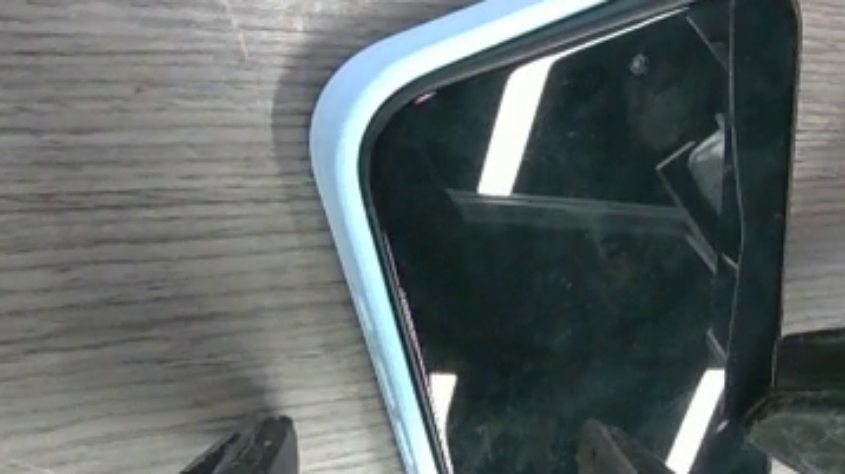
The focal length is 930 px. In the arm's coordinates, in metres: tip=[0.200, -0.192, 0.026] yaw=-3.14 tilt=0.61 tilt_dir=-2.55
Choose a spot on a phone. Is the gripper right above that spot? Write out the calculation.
Phone: at (539, 185)
Spot straight below the gripper: (426, 429)
Error right in the picture ≈ 0.018 m
Error up in the picture ≈ 0.040 m
Picture right, in the arm's axes = (cos(yaw), sin(yaw)) = (cos(-3.14), sin(-3.14)) = (-1.000, -0.002)
Picture up, in the arm's axes = (-sin(yaw), cos(yaw)) = (0.002, -1.000)
Move = error right × picture right + error up × picture up = 0.018 × (-1.000, -0.002) + 0.040 × (0.002, -1.000) = (-0.018, -0.040) m
New position = tip + move = (0.200, -0.192) + (-0.018, -0.040) = (0.182, -0.232) m
Length of the move = √((-0.018)² + (-0.040)²) = 0.044 m
Lined up (within 0.02 m)? 0.044 ≥ 0.02, so no
